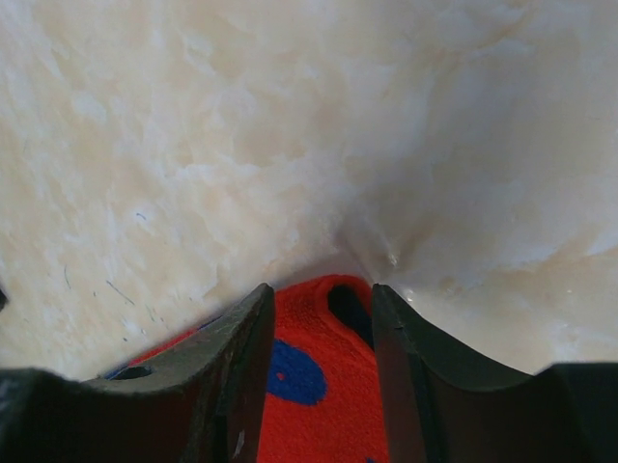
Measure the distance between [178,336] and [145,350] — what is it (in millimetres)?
42

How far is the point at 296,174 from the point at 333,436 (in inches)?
4.89

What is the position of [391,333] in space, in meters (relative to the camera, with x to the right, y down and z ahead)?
(0.020, 0.024, 0.098)

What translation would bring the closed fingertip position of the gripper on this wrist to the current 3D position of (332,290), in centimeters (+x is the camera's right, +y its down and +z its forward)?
(0.3, 0.1, 1.1)

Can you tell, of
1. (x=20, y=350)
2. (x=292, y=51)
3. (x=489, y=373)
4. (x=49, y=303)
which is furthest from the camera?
(x=20, y=350)

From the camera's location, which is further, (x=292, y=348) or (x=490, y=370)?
(x=292, y=348)

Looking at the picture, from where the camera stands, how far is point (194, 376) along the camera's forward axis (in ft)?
0.233

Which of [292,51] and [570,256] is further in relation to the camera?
[292,51]

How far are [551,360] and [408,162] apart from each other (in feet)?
0.266

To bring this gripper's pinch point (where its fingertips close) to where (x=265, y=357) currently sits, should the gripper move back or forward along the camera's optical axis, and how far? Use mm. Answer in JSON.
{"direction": "back", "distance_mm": 29}

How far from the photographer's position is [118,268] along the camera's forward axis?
25.0 centimetres

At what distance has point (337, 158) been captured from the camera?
147 mm

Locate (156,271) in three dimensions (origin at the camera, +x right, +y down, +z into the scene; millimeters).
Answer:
(-81, 22, 230)

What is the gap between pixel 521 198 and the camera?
4.71 inches

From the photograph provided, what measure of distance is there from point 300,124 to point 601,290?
11.0cm

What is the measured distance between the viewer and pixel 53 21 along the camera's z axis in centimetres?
19.9

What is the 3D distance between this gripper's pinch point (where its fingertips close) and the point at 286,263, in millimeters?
34

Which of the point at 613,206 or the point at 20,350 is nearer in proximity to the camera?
the point at 613,206

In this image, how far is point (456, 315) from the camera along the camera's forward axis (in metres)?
0.145

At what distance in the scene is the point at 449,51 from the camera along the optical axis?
11.6 centimetres

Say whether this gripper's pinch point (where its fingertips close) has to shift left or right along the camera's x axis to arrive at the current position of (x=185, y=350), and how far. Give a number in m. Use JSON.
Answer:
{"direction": "left", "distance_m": 0.031}

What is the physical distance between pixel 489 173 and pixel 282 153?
75mm

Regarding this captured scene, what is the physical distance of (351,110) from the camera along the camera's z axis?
5.43 inches

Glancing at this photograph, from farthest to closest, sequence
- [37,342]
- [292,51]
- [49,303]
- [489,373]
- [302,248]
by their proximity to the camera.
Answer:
[37,342], [49,303], [302,248], [292,51], [489,373]

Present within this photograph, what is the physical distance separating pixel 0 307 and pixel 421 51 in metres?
0.383

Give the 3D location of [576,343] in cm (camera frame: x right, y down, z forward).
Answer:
(8.5, 3.6, 12.6)

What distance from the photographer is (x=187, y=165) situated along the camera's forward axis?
18.8 cm
